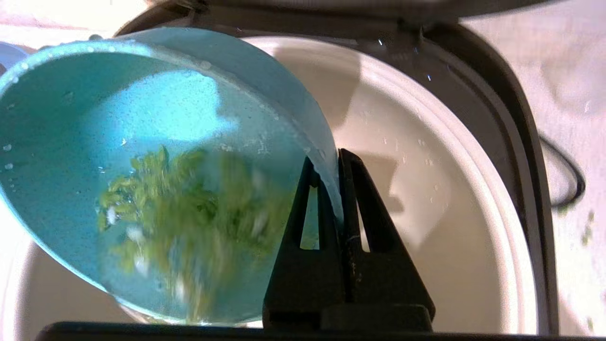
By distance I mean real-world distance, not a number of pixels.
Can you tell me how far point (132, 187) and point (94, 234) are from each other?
1.14 inches

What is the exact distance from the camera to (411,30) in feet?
0.531

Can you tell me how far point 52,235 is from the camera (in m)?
0.137

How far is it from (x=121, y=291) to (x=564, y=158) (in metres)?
0.410

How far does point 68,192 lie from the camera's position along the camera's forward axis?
5.58 inches

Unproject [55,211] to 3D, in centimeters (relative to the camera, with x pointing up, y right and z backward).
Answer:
(-1.8, -11.4, -13.8)

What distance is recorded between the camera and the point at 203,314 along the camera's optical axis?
0.154m

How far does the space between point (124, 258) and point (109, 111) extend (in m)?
0.074

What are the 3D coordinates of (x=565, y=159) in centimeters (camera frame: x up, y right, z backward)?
(1.3, 27.8, -31.8)

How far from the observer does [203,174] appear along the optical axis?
0.515ft

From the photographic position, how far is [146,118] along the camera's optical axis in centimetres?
14.6

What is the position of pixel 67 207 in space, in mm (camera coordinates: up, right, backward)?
(-17, -112, -142)

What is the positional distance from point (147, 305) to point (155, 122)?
91 mm

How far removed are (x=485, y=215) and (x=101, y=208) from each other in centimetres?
19.1

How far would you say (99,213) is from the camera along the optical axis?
0.154 m

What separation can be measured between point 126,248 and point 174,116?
72 millimetres

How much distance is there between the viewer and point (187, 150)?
16.0cm

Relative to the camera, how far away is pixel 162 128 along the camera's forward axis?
15.2cm
